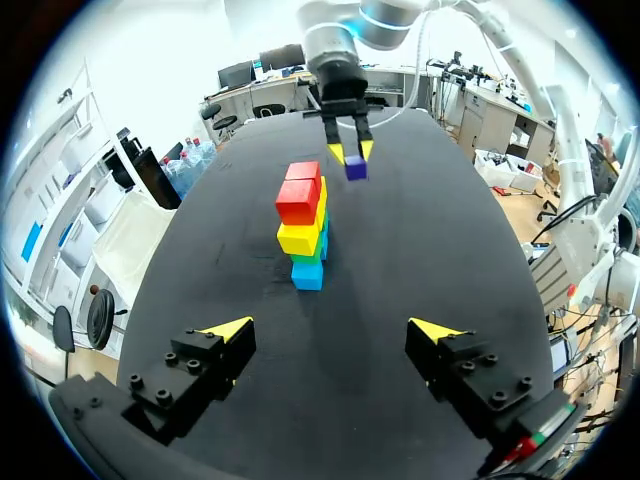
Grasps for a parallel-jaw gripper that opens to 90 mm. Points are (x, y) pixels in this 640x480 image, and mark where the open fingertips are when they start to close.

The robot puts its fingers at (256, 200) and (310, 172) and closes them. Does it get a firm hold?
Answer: No

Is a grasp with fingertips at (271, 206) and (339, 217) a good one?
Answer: Yes

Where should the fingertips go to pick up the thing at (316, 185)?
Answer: [[274, 219], [330, 184]]

